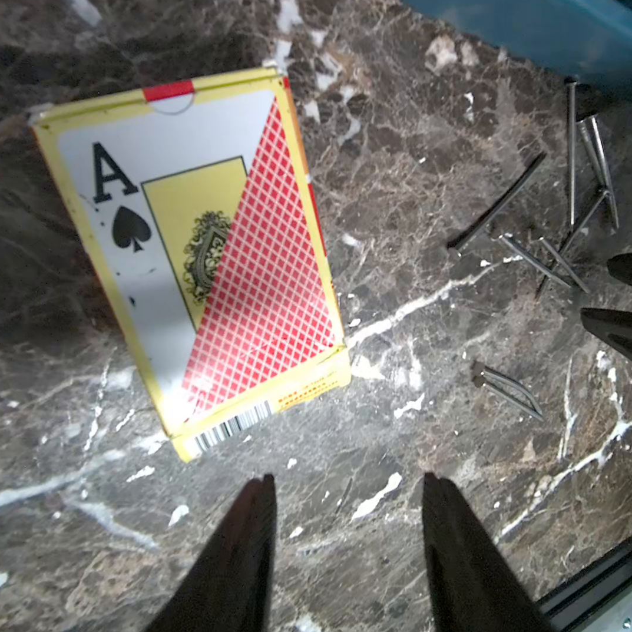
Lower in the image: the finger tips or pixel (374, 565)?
pixel (374, 565)

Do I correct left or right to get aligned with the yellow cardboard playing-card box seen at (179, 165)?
left

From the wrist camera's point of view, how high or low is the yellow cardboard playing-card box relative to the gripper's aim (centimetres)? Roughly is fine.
up 6 cm

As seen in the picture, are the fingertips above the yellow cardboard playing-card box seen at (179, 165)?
no

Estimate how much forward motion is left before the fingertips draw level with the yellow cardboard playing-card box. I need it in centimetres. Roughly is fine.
approximately 5 cm

